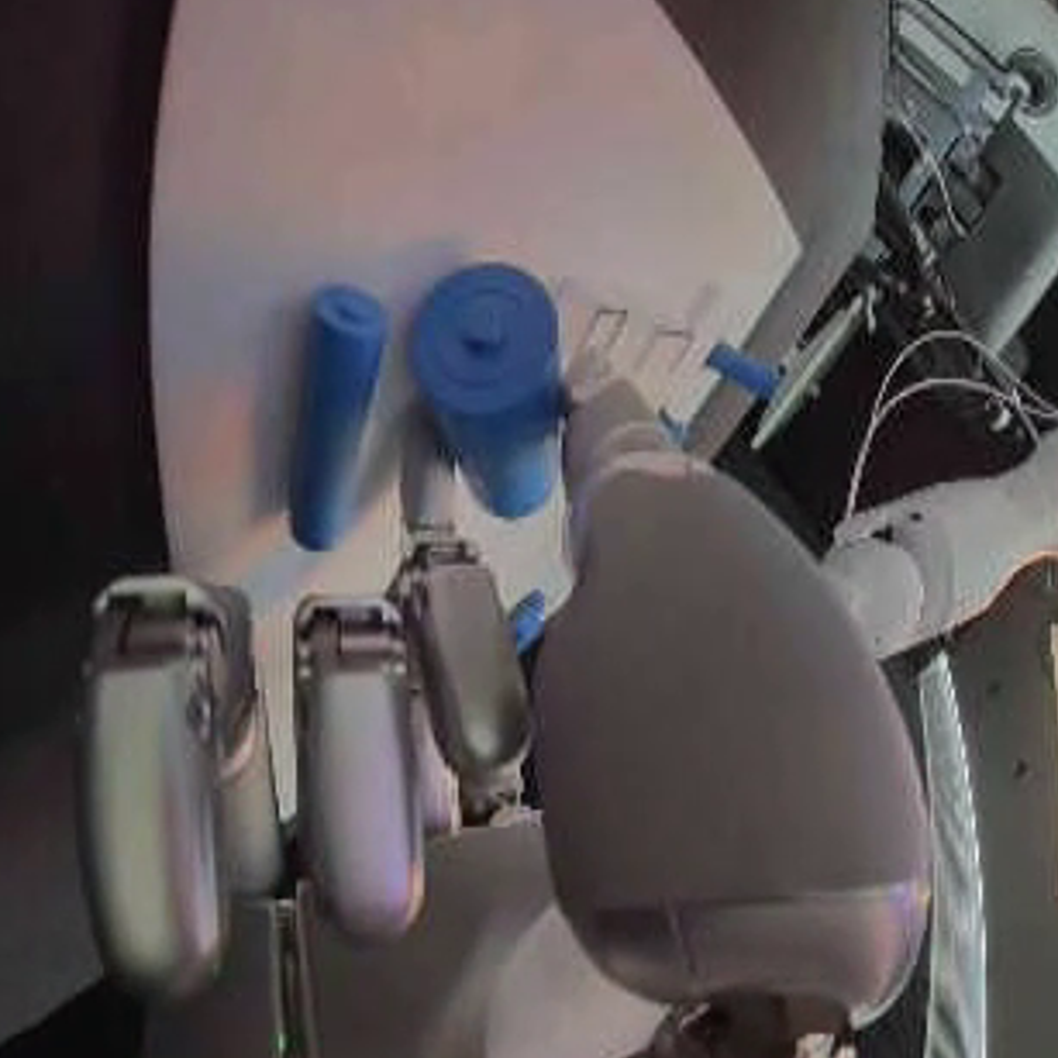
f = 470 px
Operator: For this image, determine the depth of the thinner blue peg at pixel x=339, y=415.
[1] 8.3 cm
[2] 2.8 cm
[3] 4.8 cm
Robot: 1
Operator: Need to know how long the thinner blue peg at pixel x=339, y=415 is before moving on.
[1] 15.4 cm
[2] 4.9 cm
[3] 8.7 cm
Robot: 2
